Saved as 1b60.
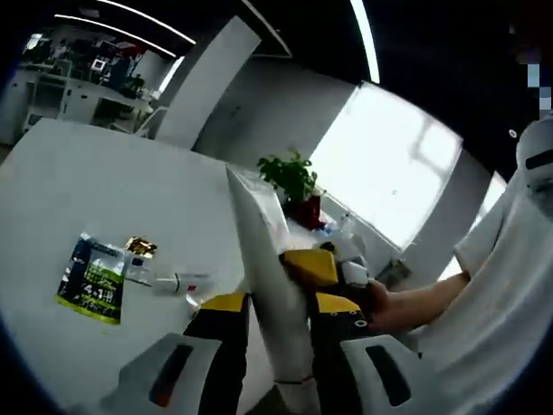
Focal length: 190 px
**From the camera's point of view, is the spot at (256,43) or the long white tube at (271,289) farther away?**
the spot at (256,43)

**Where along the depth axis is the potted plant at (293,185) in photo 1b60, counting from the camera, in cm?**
105 cm

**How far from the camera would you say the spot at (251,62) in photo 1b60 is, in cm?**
311 cm

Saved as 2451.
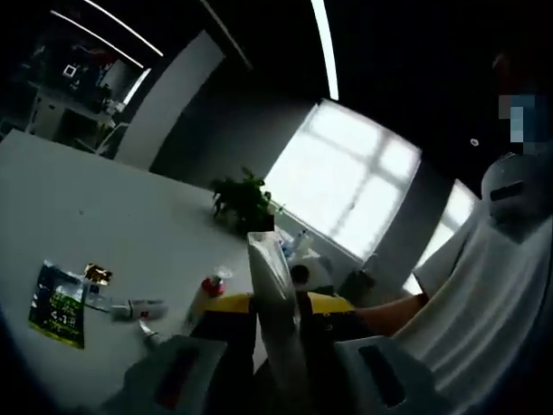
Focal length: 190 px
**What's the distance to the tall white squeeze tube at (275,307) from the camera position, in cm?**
10 cm

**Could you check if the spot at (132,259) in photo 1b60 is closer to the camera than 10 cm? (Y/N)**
N

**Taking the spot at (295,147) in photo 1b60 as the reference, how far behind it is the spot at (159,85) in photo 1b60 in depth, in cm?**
126 cm

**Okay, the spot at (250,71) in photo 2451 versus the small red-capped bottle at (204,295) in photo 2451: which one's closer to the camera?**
the small red-capped bottle at (204,295) in photo 2451

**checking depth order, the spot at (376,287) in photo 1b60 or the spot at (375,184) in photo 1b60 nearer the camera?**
the spot at (376,287) in photo 1b60

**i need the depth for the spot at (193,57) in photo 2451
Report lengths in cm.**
197 cm

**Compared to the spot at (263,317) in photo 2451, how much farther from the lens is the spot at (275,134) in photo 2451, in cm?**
259 cm

